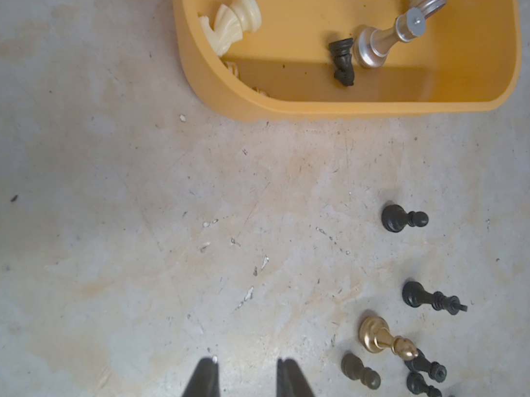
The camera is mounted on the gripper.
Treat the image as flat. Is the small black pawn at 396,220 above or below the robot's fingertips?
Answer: In the image, the small black pawn at 396,220 is above the robot's fingertips.
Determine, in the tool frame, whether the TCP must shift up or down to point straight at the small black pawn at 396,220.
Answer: The gripper should go down.
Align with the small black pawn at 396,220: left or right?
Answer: Right, judging by the image.
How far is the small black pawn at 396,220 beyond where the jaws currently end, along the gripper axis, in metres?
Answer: About 0.15 m, forward only.
